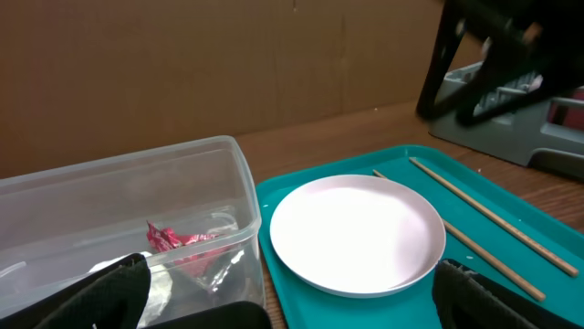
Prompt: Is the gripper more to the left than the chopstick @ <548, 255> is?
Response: yes

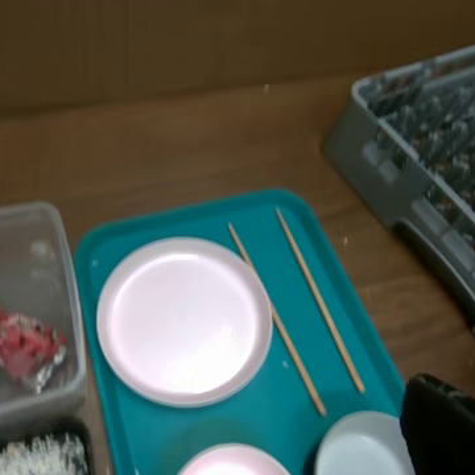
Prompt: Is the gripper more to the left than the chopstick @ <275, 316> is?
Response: yes

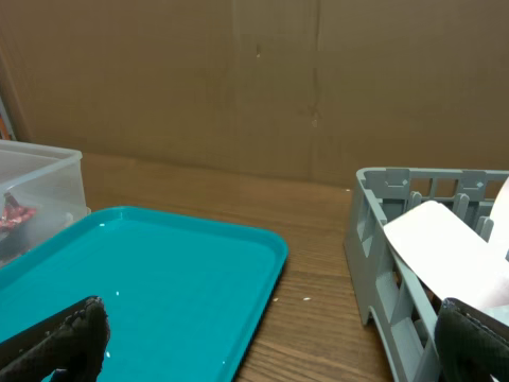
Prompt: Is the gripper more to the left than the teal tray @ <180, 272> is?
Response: no

